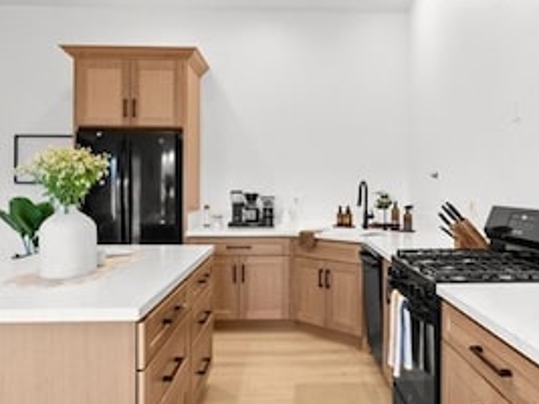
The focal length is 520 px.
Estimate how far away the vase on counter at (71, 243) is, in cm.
206.4
